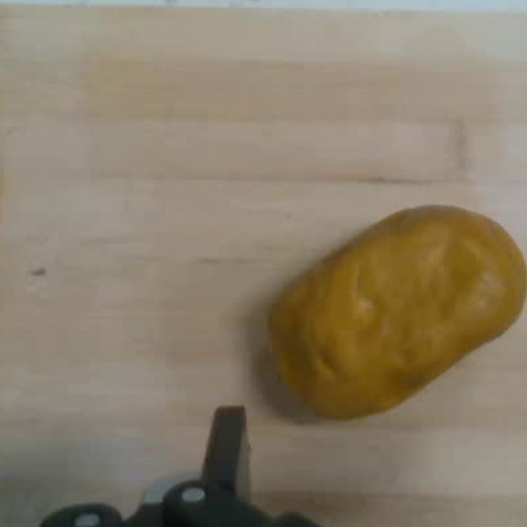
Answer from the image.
camera range to the potato (mm): 258
the potato width (real) (mm): 55
the potato tip-to-tip length (mm): 90
